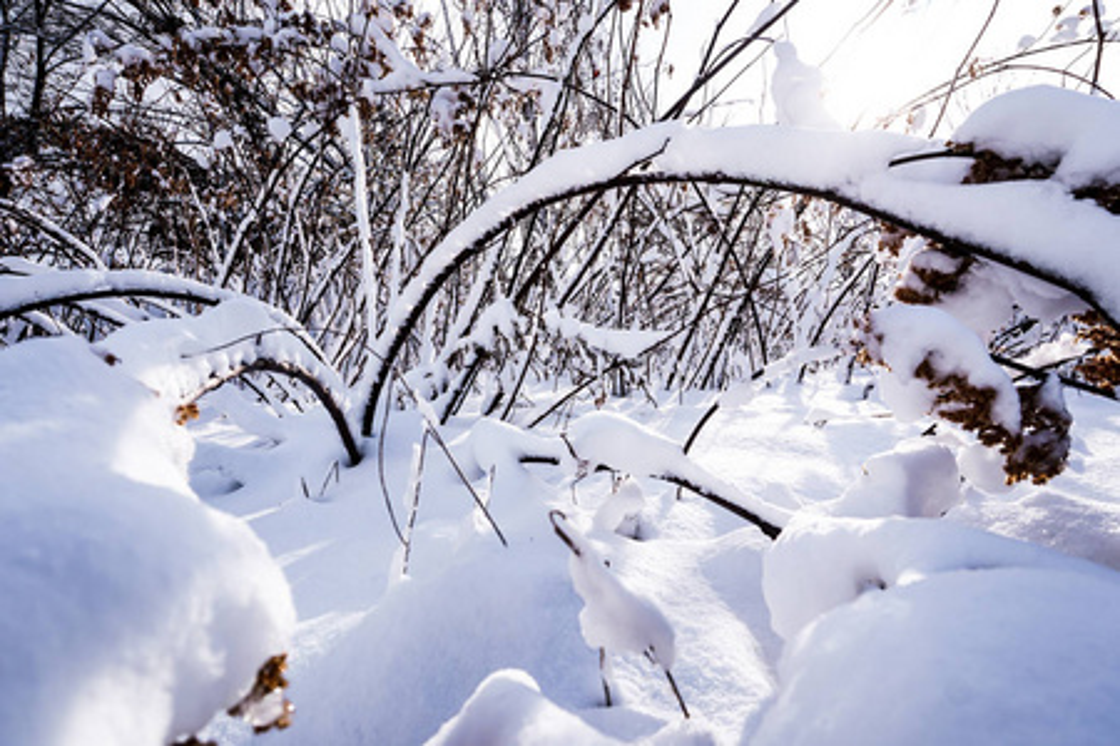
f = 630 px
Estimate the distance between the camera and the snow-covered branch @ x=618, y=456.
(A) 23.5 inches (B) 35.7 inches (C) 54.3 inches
(B)
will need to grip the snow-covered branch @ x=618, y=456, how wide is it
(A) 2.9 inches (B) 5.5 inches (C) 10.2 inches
(A)
